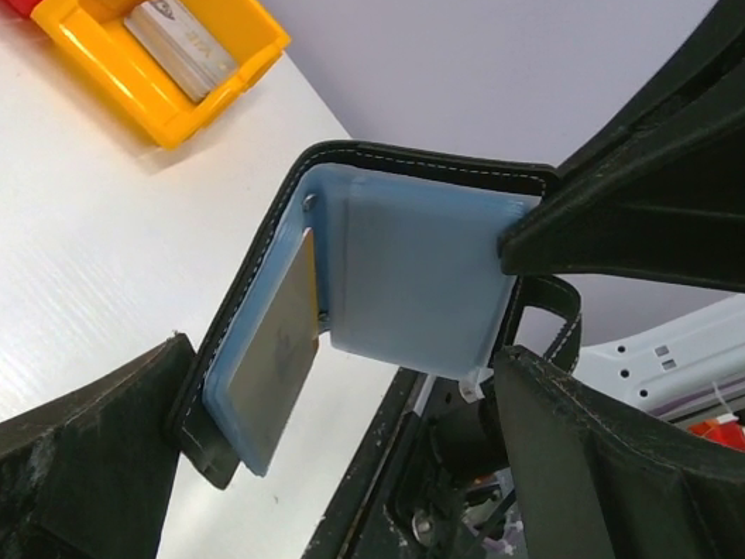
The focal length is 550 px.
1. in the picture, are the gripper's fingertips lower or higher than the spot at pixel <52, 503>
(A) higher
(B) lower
A
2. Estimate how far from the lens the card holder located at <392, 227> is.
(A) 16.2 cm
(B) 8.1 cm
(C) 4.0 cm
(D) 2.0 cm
A
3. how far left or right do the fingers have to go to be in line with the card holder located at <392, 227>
right: 1.2 cm
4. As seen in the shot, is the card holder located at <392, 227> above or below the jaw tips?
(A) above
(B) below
A
